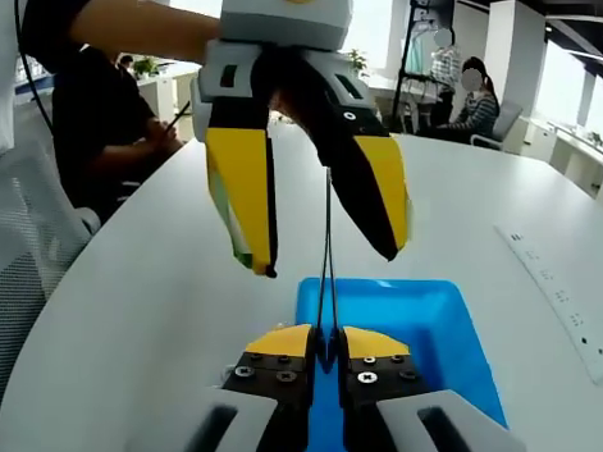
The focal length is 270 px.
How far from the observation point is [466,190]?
0.433 metres

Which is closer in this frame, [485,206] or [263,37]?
[263,37]

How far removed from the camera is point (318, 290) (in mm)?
186

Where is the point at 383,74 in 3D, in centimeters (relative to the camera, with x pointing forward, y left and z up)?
(358.9, -123.4, 234.0)

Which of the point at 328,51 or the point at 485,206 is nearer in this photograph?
the point at 328,51

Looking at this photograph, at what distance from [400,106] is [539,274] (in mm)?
2082

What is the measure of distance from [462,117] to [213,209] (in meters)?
2.170

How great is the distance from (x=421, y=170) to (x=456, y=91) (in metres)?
2.289

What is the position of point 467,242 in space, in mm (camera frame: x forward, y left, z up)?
(308, -217, -26)

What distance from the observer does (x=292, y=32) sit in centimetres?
12.2

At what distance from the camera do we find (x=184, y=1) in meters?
3.044

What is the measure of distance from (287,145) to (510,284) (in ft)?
1.598

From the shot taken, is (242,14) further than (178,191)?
No

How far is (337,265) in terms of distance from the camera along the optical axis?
0.275 m

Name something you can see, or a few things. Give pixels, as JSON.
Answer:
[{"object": "tweezers", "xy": [325, 263]}]

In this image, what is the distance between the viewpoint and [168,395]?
0.152 metres

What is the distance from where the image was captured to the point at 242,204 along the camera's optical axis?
0.079m

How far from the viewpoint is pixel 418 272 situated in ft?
0.873
